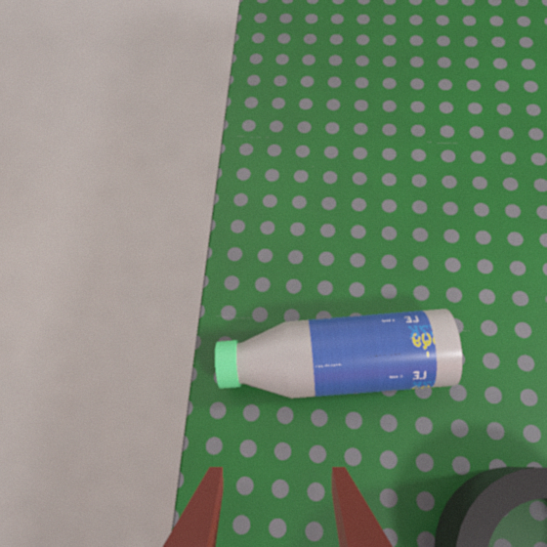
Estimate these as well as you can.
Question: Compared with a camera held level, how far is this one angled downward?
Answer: 70°.

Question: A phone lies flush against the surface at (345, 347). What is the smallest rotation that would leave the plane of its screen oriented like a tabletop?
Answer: 0°.

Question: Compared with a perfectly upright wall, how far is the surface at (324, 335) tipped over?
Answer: 68°.

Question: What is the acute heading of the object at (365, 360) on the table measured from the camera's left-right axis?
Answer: 4°.

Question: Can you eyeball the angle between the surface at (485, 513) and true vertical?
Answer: 90°.

